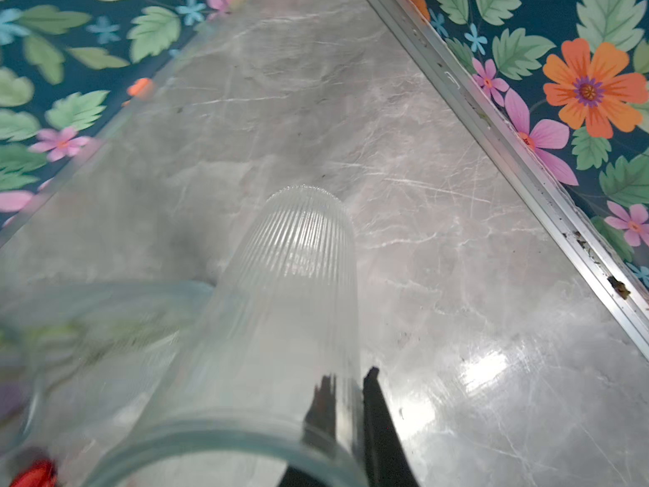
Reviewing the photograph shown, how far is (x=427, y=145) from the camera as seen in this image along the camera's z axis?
31.0cm

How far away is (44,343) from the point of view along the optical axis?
0.45 meters

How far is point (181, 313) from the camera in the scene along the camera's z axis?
1.284 ft

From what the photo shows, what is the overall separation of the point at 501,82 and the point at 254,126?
29.5 cm

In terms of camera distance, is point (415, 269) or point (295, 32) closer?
point (415, 269)

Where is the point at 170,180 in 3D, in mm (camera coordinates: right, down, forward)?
(-205, -81, 392)

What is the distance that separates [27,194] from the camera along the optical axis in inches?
17.90

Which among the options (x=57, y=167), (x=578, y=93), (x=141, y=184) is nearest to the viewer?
(x=578, y=93)

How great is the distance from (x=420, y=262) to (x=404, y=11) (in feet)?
0.97

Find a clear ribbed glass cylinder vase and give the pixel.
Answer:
(294, 273)

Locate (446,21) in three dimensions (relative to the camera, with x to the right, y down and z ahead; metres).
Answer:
(0.144, -0.246, 0.314)

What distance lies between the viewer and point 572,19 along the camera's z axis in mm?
191

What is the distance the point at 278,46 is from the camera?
1.153 feet

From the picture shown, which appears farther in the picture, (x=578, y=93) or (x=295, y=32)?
(x=295, y=32)

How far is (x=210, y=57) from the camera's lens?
37.4cm

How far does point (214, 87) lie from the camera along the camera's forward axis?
0.37 m

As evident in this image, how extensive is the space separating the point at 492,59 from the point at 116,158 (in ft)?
1.62

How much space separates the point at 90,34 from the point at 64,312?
348mm
